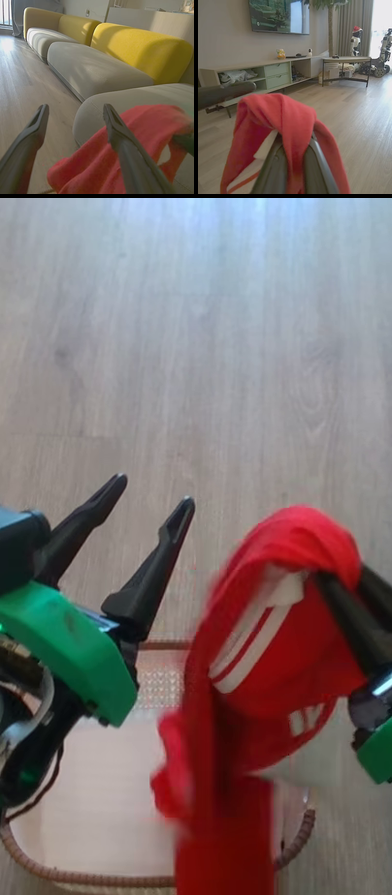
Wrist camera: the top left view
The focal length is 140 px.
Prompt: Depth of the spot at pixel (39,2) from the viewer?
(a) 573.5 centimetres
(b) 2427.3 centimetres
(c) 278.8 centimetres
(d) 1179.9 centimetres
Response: c

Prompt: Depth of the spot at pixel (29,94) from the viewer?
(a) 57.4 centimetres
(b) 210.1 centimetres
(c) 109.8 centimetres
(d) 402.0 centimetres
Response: c

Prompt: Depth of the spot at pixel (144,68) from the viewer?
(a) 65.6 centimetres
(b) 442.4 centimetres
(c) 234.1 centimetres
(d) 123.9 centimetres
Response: d

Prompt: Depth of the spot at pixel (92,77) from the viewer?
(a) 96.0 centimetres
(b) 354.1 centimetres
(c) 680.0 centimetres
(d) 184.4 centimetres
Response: a

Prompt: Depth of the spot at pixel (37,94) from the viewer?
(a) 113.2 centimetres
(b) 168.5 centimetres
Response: a

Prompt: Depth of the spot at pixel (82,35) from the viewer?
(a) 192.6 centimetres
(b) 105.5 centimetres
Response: a

